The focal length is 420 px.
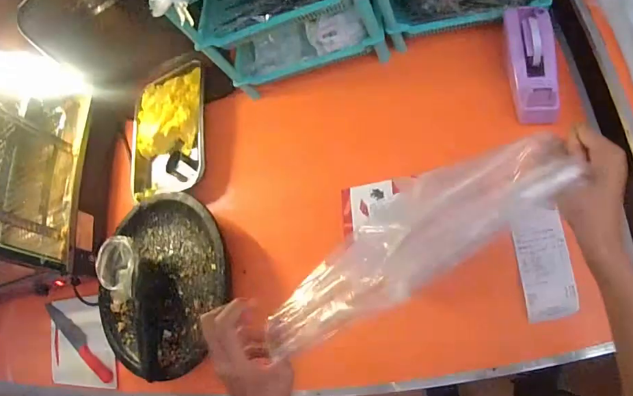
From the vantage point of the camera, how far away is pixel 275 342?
1.291 ft

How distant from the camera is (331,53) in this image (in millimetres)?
756

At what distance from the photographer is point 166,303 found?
0.740m

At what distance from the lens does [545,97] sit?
1.805 feet

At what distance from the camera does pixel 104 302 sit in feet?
2.595

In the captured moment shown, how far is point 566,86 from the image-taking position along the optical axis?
23.57 inches

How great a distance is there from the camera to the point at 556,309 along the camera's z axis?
1.655ft
